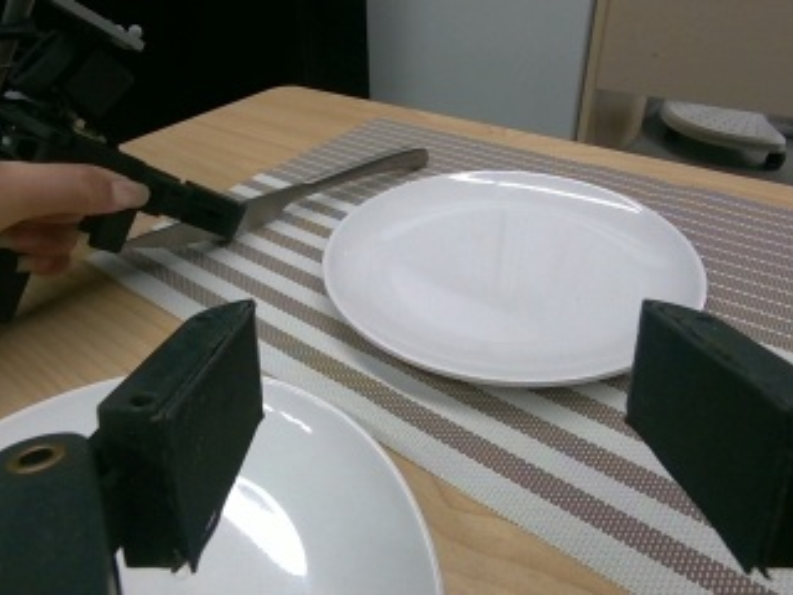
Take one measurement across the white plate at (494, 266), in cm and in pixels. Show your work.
True size ~ 19.3 cm
Edge pixels: (325, 278), (705, 278)
Size in the image = 705 - 325 = 380 px
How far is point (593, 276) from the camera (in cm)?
29.7
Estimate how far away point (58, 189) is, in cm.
23.7
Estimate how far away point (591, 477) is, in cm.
20.4
